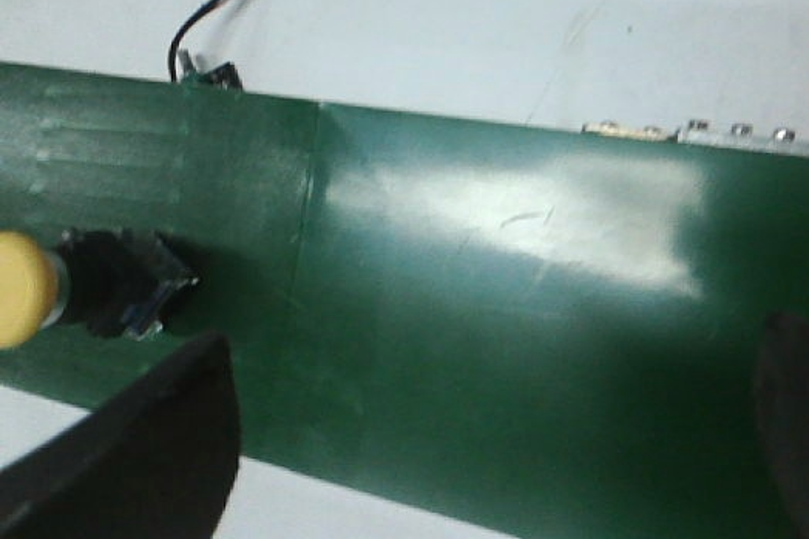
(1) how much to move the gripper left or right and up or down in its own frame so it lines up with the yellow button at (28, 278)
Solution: The gripper should go 158 mm to the left and 51 mm down.
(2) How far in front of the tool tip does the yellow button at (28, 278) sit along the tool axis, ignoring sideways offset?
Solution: 129 mm more.
